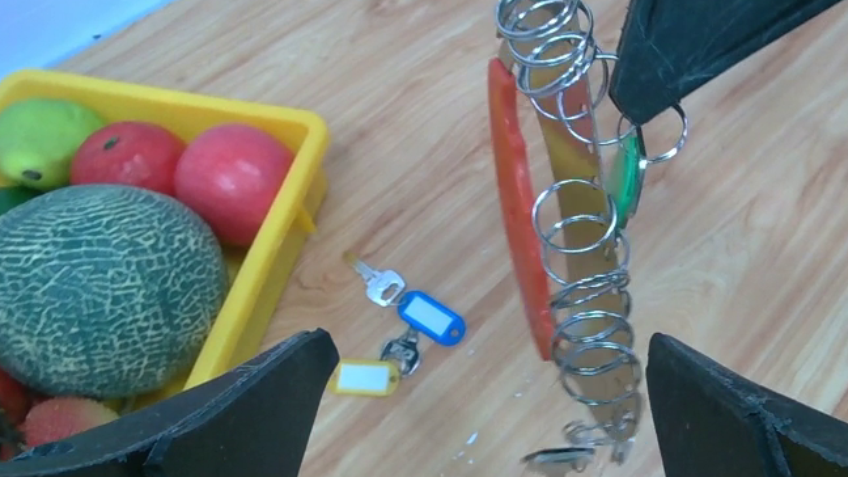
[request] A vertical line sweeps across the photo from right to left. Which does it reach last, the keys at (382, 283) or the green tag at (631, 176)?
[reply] the keys
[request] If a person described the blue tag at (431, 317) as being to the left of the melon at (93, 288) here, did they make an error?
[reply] yes
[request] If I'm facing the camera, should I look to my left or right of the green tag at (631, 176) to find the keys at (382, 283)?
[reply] right
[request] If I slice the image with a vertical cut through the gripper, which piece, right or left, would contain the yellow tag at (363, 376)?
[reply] left
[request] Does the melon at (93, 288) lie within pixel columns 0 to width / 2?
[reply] yes
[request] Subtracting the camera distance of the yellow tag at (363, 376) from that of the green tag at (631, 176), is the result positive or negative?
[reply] negative
